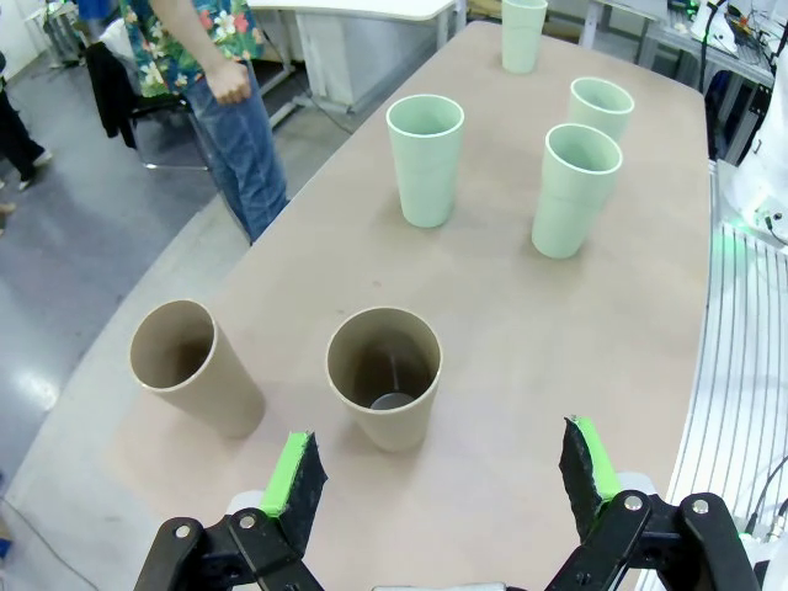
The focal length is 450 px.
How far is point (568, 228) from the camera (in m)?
0.50
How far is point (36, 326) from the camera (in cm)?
162.7
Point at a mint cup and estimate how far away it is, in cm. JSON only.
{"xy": [425, 122], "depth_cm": 51.7}
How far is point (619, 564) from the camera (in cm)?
6.7
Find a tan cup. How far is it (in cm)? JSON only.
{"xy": [185, 362], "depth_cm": 39.5}
